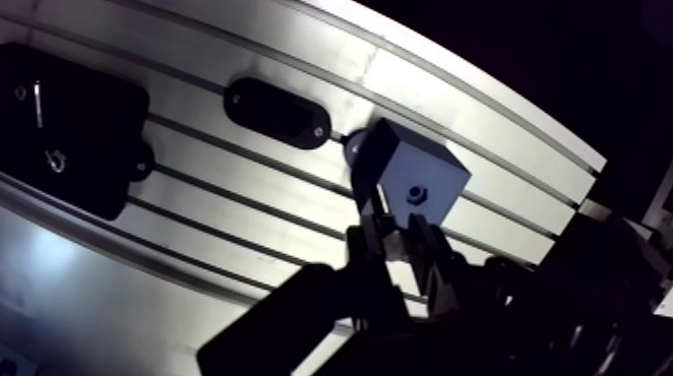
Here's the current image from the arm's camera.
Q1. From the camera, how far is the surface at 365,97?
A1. 36.6 cm

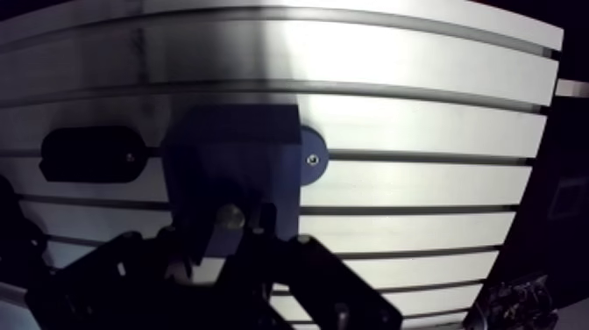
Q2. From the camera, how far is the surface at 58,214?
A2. 27.4 cm

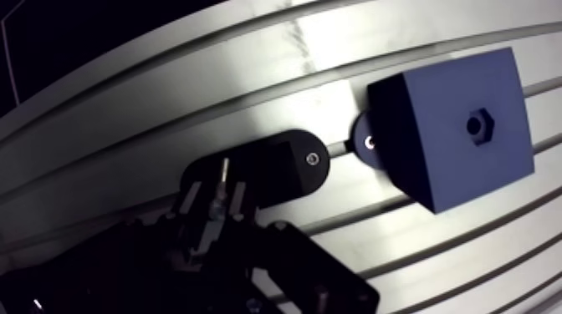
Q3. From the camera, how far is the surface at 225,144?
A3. 21.8 cm

